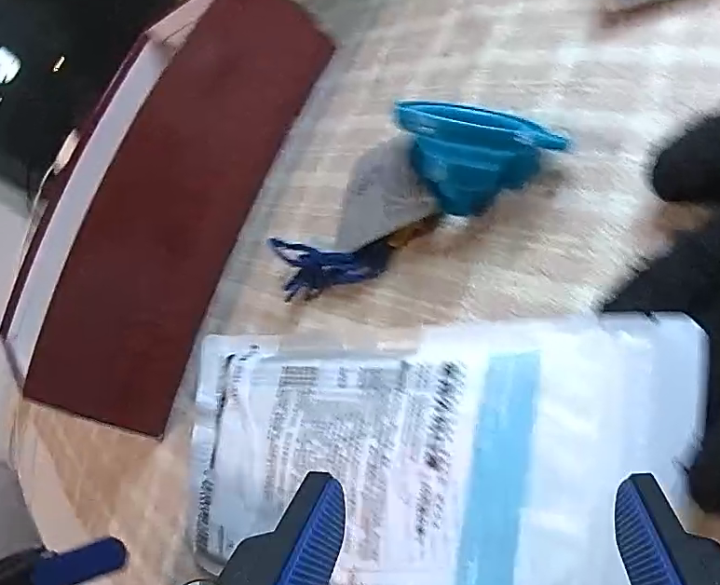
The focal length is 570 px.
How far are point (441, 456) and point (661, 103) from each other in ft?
0.533

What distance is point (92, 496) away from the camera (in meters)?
0.418

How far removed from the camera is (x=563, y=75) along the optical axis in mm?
242

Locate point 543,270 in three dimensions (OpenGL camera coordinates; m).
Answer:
(0.069, 0.009, -0.210)

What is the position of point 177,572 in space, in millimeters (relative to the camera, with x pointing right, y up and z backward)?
(-116, -161, -304)

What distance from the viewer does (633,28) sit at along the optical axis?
22.5 cm

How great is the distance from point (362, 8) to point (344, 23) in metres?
0.019

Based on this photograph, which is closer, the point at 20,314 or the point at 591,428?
the point at 591,428

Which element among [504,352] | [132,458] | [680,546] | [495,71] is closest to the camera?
[680,546]

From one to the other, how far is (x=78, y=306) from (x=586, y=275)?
10.90 inches

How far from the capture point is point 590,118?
0.728ft

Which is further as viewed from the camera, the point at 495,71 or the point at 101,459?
the point at 101,459

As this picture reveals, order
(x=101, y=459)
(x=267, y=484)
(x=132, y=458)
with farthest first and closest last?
1. (x=101, y=459)
2. (x=132, y=458)
3. (x=267, y=484)

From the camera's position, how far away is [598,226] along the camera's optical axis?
200mm

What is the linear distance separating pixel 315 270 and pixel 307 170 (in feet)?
0.310

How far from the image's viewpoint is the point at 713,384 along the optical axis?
14.0 centimetres

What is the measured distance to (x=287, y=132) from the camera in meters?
0.392

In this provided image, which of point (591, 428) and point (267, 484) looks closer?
point (591, 428)

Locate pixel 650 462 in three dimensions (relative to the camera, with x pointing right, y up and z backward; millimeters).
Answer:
(80, -48, -141)

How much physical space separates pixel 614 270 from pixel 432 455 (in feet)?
0.298

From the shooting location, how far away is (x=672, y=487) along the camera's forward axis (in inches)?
5.38

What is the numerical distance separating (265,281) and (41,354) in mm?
145

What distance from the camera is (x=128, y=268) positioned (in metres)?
0.333
